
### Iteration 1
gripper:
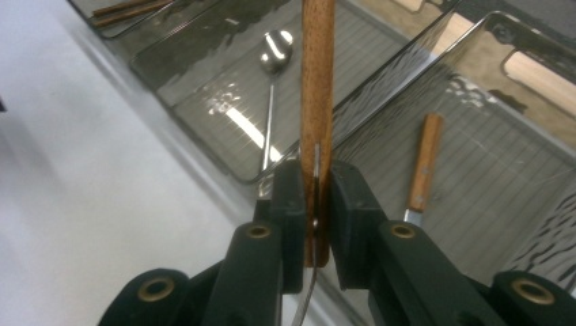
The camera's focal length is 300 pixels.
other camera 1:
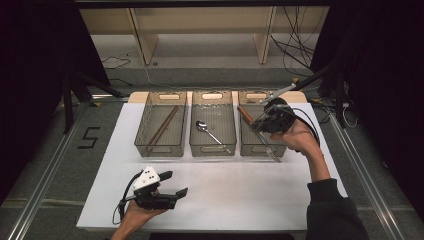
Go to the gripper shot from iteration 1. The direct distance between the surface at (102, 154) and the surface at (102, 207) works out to 56 millimeters.
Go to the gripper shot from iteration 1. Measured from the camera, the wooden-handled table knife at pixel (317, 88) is 80 millimeters away.

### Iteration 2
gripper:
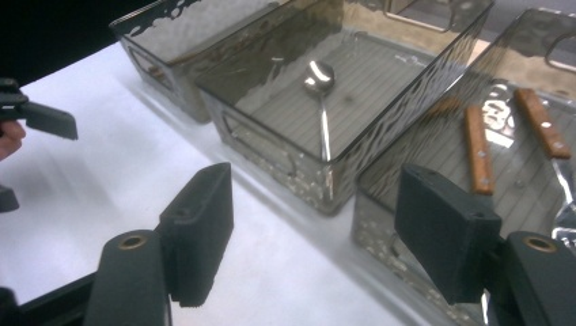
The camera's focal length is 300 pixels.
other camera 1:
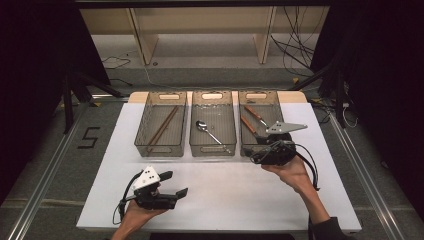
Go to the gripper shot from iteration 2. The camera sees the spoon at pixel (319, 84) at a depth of 328 millimeters.
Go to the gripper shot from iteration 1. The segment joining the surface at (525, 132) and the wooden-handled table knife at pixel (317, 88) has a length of 306 millimeters.
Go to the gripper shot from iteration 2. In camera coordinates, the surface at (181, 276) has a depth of 69 millimeters.
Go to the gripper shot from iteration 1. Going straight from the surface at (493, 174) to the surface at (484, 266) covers 86 millimeters.
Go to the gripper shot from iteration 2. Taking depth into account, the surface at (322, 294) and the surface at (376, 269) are 44 millimeters apart.
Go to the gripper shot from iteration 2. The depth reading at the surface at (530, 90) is 292 millimeters.
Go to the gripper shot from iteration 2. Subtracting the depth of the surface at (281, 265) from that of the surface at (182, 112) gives 125 millimeters.
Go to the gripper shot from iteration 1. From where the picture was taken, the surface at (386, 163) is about 277 millimeters away.
